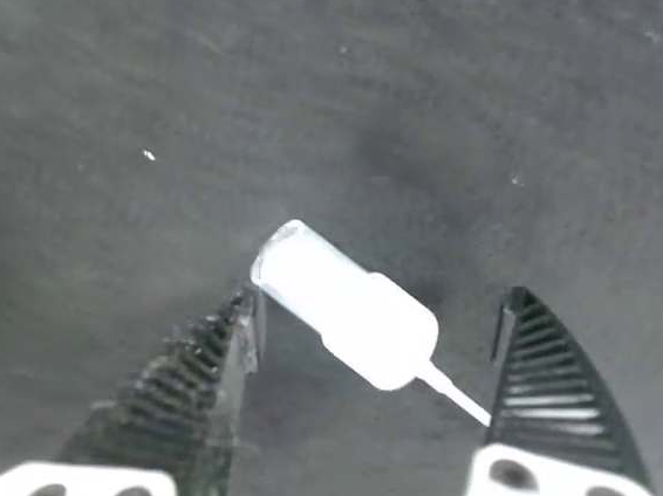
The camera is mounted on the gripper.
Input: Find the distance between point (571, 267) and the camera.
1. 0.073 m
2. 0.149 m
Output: 2.
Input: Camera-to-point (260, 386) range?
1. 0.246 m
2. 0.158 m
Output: 2.
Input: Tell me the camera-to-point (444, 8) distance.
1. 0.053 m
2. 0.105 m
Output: 2.
